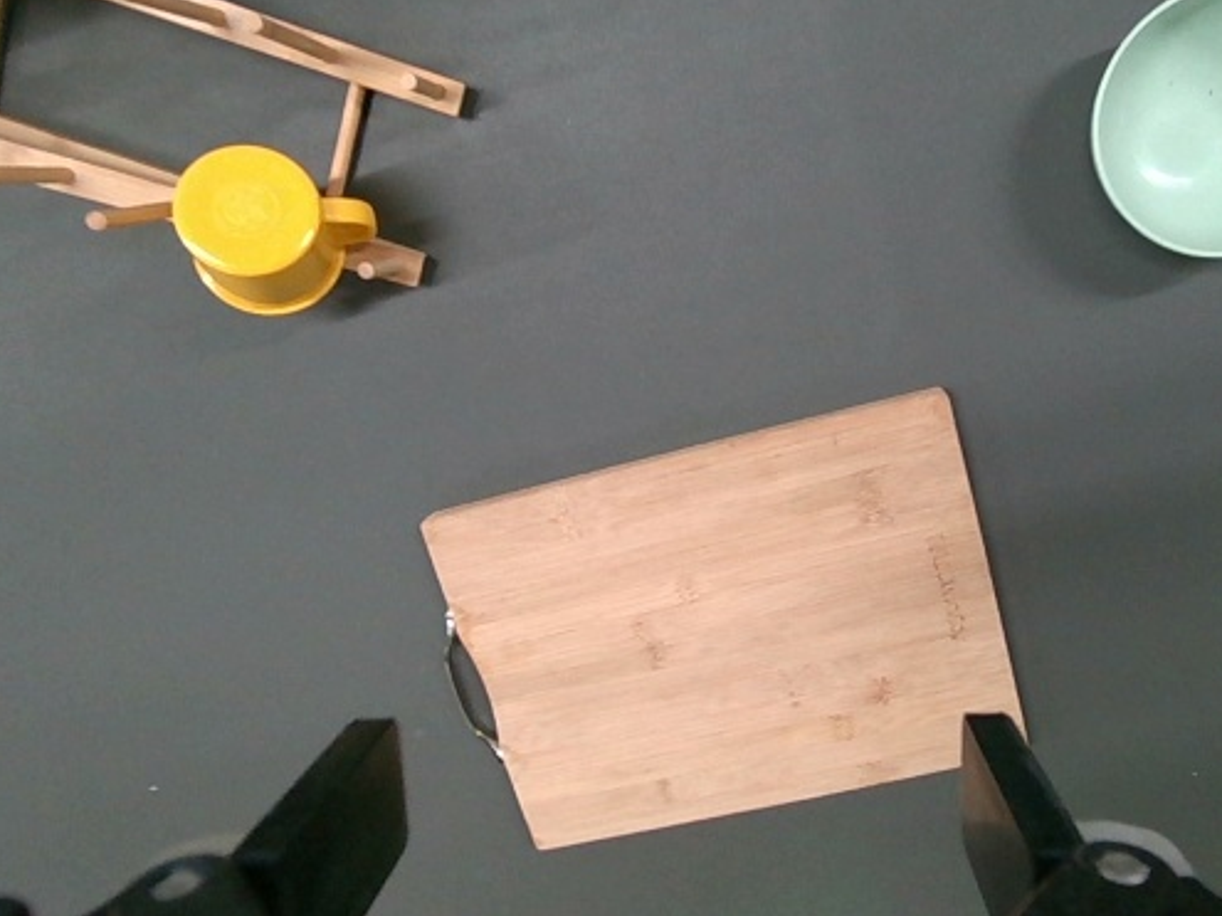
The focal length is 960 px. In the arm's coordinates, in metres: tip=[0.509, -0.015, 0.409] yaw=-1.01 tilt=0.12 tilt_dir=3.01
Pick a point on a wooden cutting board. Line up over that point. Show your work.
Wooden cutting board: pixel (751, 620)
Where the gripper would land: (783, 393)
Error right in the image ≈ -0.021 m
Error up in the image ≈ -0.140 m
Image right, in the arm's axes = (cos(yaw), sin(yaw)) = (cos(-1.01), sin(-1.01)) = (0.532, -0.847)
Image up, in the arm's axes = (-sin(yaw), cos(yaw)) = (0.847, 0.532)
Move = error right × image right + error up × image up = -0.021 × (0.532, -0.847) + (-0.140) × (0.847, 0.532) = (-0.130, -0.057) m
Goal = tip + move = (0.509, -0.015) + (-0.130, -0.057) = (0.379, -0.072) m
Length of the move = √((-0.130)² + (-0.057)²) = 0.142 m
Already lined up (within 0.02 m)? 0.142 ≥ 0.02, so no
